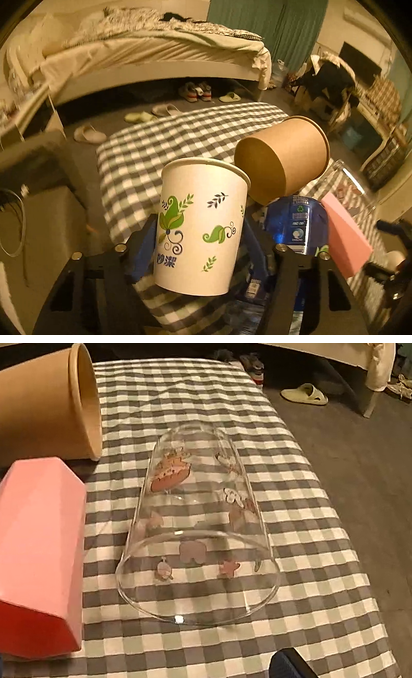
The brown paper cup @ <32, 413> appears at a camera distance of 16 centimetres.
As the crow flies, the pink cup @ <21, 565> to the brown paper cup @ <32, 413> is 10 centimetres.
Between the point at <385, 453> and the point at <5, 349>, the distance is 178 centimetres.
